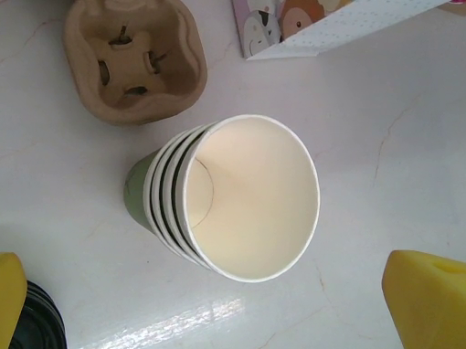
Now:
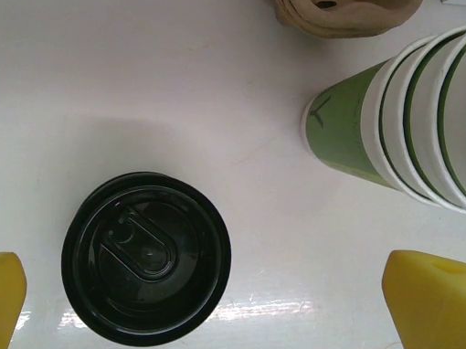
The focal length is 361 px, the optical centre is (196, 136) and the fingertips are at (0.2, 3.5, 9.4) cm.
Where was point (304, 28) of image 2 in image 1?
[110, 123]
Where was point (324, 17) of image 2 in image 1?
[121, 116]
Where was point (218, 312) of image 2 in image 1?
out of view
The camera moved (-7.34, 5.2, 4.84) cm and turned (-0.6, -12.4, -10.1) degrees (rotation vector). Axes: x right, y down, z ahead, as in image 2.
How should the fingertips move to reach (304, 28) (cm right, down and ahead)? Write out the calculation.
In image 1: (110, 123)
Lens distortion: small
Without the rotation = (110, 123) rotated by (0.6, 12.4, 10.1) degrees = (193, 112)
Parallax in x = 193 - 304 = -111 px
Pixels from centre = 193 - 196 = -3 px
Depth = (focal length · move right - pixels from centre · move ahead) / parallax = (361 · (-7.34) - (-3) · 4.84) / (-111) = (-2649.74 - (-14.52)) / (-111) = -2635.22 / (-111) = 23.7 cm
Right of the camera = (x - centre x) · depth / focal length = (304 - 196) · 23.7 / 361 = 7.1 cm
Down from the camera = (y - centre y) · depth / focal length = (28 - 136) · 23.7 / 361 = -7.1 cm
Offset = (right, down, depth) - fingertips = (7.1, -7.1, 23.7) - (0.2, 3.5, 9.4) = (6.9, -10.6, 14.3) cm
Between the fingers? no
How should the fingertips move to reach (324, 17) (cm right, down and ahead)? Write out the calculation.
In image 1: (121, 116)
Lens distortion: small
Without the rotation = (121, 116) rotated by (0.6, 12.4, 10.1) degrees = (205, 107)
Parallax in x = 205 - 324 = -119 px
Pixels from centre = 205 - 196 = 9 px
Depth = (focal length · move right - pixels from centre · move ahead) / parallax = (361 · (-7.34) - 9 · 4.84) / (-119) = (-2649.74 - 43.56) / (-119) = -2693.3 / (-119) = 22.6 cm
Right of the camera = (x - centre x) · depth / focal length = (324 - 196) · 22.6 / 361 = 8.0 cm
Down from the camera = (y - centre y) · depth / focal length = (17 - 136) · 22.6 / 361 = -7.4 cm
Offset = (right, down, depth) - fingertips = (8.0, -7.4, 22.6) - (0.2, 3.5, 9.4) = (7.8, -10.9, 13.2) cm
Between the fingers? no
